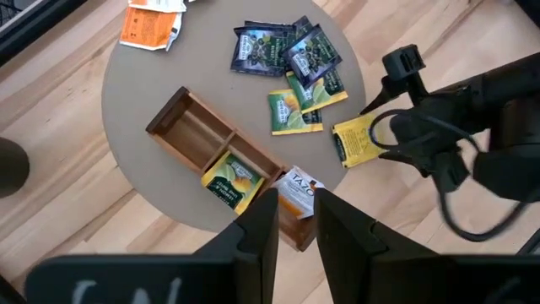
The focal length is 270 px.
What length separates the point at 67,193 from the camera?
0.37 meters

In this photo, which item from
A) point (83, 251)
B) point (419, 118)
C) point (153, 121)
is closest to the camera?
point (419, 118)

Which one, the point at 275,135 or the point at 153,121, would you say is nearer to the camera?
the point at 153,121

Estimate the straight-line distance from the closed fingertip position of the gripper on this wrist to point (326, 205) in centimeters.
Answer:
2.5

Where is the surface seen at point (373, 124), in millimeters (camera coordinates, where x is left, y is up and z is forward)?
(-146, 43, 394)

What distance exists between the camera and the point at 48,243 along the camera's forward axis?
362 millimetres

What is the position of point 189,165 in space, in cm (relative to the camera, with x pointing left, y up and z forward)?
(10.2, -1.4, 33.6)

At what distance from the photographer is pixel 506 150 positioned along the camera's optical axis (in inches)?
8.17

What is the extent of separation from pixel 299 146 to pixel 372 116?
0.12m

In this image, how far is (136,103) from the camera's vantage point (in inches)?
14.95

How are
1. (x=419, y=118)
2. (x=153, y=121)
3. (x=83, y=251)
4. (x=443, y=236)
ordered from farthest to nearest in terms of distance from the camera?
(x=443, y=236) → (x=83, y=251) → (x=153, y=121) → (x=419, y=118)

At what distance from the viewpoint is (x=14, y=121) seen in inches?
14.30

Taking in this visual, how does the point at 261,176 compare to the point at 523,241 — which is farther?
the point at 523,241

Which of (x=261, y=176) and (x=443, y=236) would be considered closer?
(x=261, y=176)

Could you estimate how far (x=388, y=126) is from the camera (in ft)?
1.37

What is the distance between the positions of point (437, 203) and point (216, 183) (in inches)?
13.40

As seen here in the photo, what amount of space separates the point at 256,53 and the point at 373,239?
14.19 inches

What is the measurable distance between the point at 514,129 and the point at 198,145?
0.34 meters

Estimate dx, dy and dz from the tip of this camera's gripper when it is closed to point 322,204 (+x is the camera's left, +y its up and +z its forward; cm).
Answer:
(-0.6, 0.3, -2.1)

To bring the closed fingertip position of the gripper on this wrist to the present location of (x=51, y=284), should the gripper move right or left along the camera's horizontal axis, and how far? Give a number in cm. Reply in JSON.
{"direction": "left", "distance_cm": 3.8}

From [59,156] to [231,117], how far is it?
23.9cm

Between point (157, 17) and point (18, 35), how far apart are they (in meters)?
0.18

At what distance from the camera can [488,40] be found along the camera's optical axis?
0.44m

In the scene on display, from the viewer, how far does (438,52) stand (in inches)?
17.05

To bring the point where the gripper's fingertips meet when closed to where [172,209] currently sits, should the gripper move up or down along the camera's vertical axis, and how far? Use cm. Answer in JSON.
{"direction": "down", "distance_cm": 5.8}

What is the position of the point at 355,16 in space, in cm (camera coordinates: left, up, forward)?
(-12.9, 21.4, 42.0)

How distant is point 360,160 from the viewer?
0.41 metres
